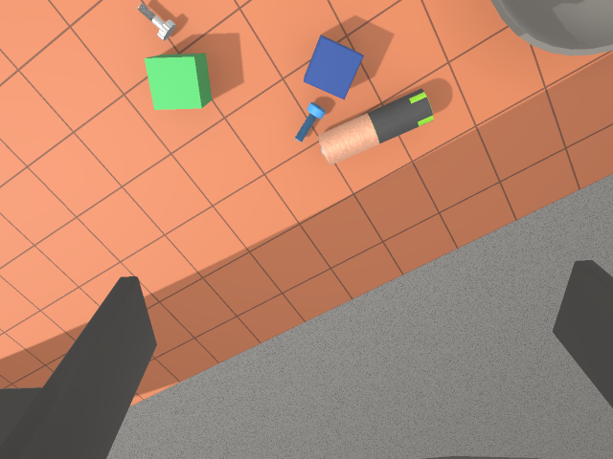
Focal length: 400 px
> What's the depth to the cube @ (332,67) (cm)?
22.7 centimeters.
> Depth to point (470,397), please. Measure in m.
1.324 meters.
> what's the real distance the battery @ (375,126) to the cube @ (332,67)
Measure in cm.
4.4 centimeters.
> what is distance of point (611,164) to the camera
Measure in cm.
27.8 centimeters.
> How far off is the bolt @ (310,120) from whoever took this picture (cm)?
25.7 centimeters.
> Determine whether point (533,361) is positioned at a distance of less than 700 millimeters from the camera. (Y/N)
N.
